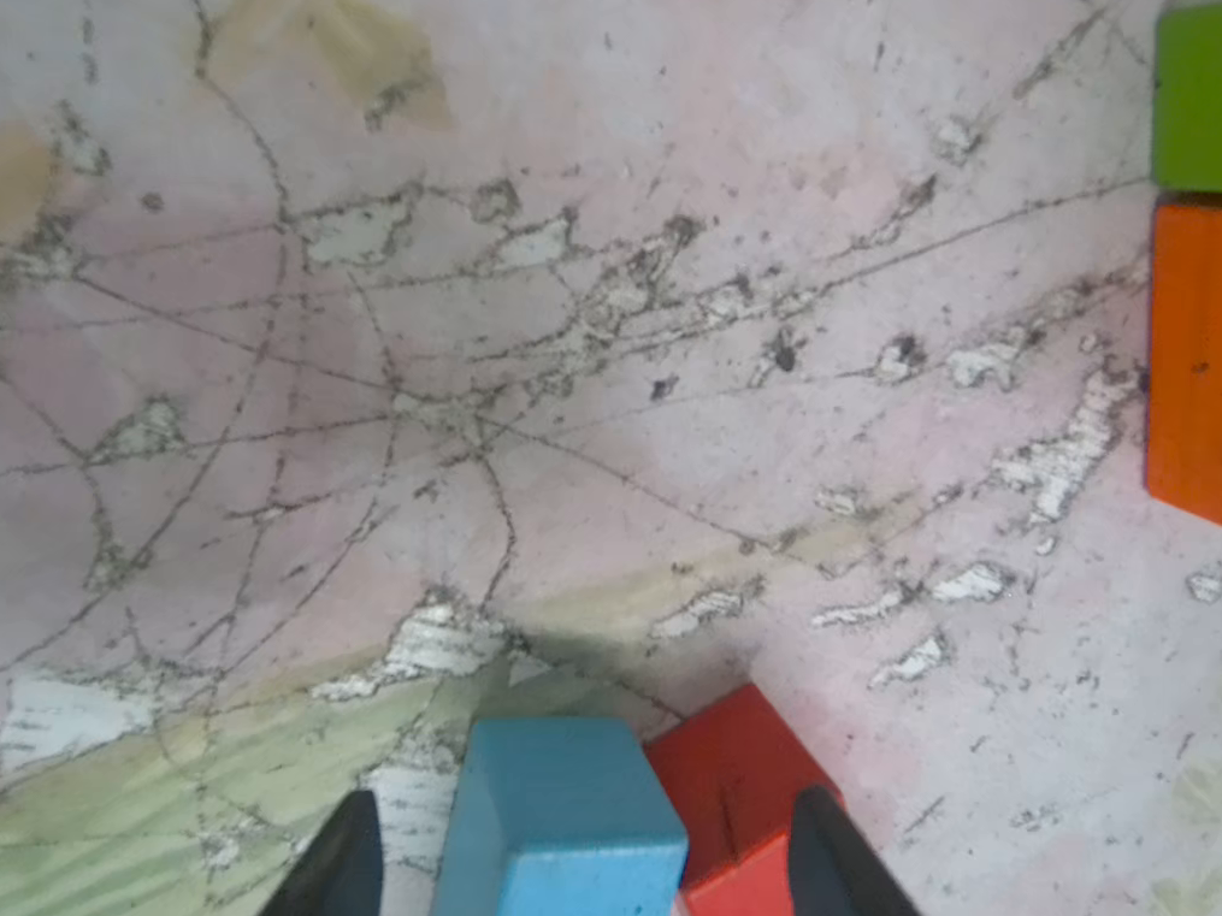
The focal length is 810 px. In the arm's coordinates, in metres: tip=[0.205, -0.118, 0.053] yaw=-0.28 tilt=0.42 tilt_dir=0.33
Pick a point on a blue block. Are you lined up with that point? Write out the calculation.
Blue block: at (547, 900)
Going straight down, the gripper lands at: (500, 646)
Error right in the image ~ -0.001 m
Error up in the image ~ -0.022 m
Image right, in the arm's axes = (cos(yaw), sin(yaw)) = (cos(-0.28), sin(-0.28)) = (0.961, -0.276)
Image up, in the arm's axes = (-sin(yaw), cos(yaw)) = (0.276, 0.961)
Move = error right * image right + error up * image up = -0.001 * (0.961, -0.276) + (-0.022) * (0.276, 0.961) = (-0.007, -0.021) m
Goal = tip + move = (0.205, -0.118) + (-0.007, -0.021) = (0.198, -0.139) m
Length of the move = sqrt((-0.007)**2 + (-0.021)**2) = 0.022 m
Lined up (within 0.02 m)? 0.022 >= 0.02, so no
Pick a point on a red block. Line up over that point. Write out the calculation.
Red block: at (737, 802)
Going straight down, the gripper lands at: (500, 646)
Error right in the image ~ 0.033 m
Error up in the image ~ -0.022 m
Image right, in the arm's axes = (cos(yaw), sin(yaw)) = (cos(-0.28), sin(-0.28)) = (0.961, -0.276)
Image up, in the arm's axes = (-sin(yaw), cos(yaw)) = (0.276, 0.961)
Move = error right * image right + error up * image up = 0.033 * (0.961, -0.276) + (-0.022) * (0.276, 0.961) = (0.026, -0.030) m
Goal = tip + move = (0.205, -0.118) + (0.026, -0.030) = (0.231, -0.148) m
Length of the move = sqrt(0.026**2 + (-0.030)**2) = 0.040 m
Lined up before the move (within 0.02 m)? 0.040 >= 0.02, so no
